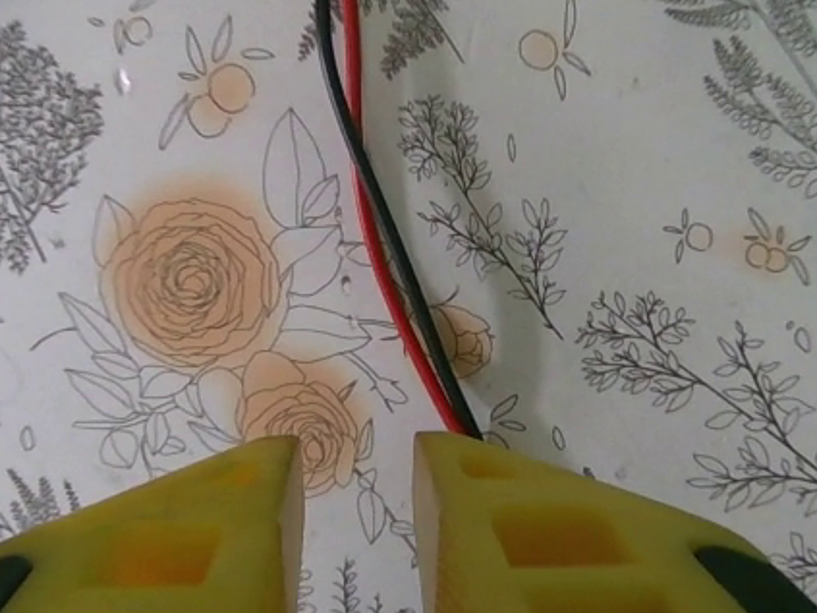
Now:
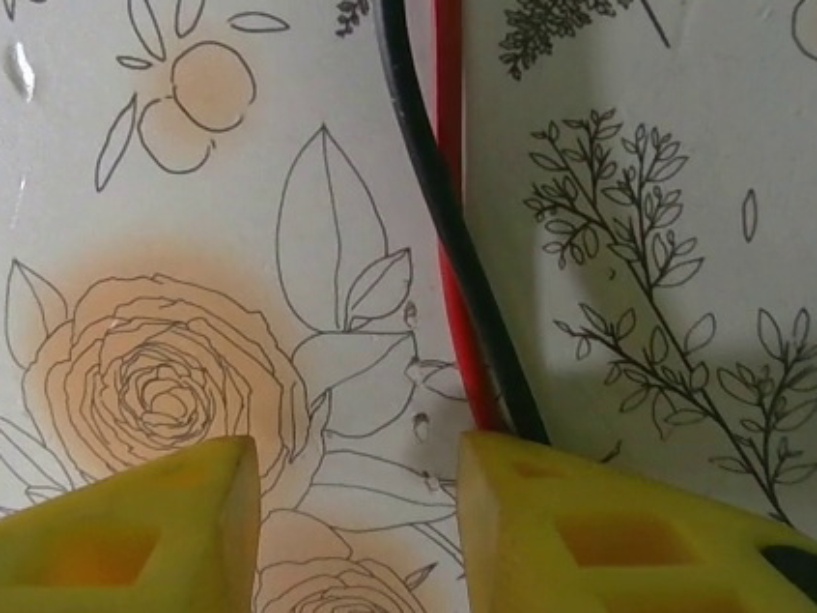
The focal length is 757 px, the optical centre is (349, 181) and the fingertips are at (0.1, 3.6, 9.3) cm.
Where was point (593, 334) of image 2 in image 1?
[438, 219]
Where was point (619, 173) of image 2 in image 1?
[444, 127]
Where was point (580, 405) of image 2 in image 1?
[435, 264]
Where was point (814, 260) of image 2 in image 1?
[545, 170]
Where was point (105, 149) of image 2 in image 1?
[167, 125]
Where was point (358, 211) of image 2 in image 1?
[309, 155]
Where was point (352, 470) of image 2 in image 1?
[305, 318]
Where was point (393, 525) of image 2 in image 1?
[330, 355]
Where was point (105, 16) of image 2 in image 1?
[173, 52]
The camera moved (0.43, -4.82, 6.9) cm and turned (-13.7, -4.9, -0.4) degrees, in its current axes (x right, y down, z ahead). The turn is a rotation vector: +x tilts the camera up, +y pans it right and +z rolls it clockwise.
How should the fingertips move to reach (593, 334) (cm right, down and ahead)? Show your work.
Same point in image 1: (438, 219)
Lens distortion: small
Corrected for the turn = (438, 219) rotated by (13.7, 4.9, 0.4) degrees = (507, 36)
Parallax in y = 36 - 334 = -298 px
Pixels from centre = 36 - 181 = -145 px
Depth = (focal length * move down - pixels from centre * move ahead) / parallax = (757 * (-4.82) - (-145) * 6.9) / (-298) = (-3648.74 - (-1000.5)) / (-298) = -2648.24 / (-298) = 8.9 cm
Right of the camera = (x - centre x) * depth / focal length = (593 - 349) * 8.9 / 757 = 2.9 cm
Down from the camera = (y - centre y) * depth / focal length = (334 - 181) * 8.9 / 757 = 1.8 cm
Offset = (right, down, depth) - fingertips = (2.9, 1.8, 8.9) - (0.1, 3.6, 9.3) = (2.8, -1.8, -0.4) cm
Between the fingers? maybe
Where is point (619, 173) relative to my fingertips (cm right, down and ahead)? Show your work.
Same point in image 1: (444, 127)
Lens distortion: small
Corrected for the turn = (444, 127) rotated by (13.7, 4.9, 0.4) degrees = (518, -63)
Parallax in y = -63 - 173 = -236 px
Pixels from centre = -63 - 181 = -244 px
Depth = (focal length * move down - pixels from centre * move ahead) / parallax = (757 * (-4.82) - (-244) * 6.9) / (-236) = (-3648.74 - (-1683.6)) / (-236) = -1965.14 / (-236) = 8.3 cm
Right of the camera = (x - centre x) * depth / focal length = (619 - 349) * 8.3 / 757 = 3.0 cm
Down from the camera = (y - centre y) * depth / focal length = (173 - 181) * 8.3 / 757 = -0.1 cm
Offset = (right, down, depth) - fingertips = (3.0, -0.1, 8.3) - (0.1, 3.6, 9.3) = (2.9, -3.7, -1.0) cm
Between the fingers? no
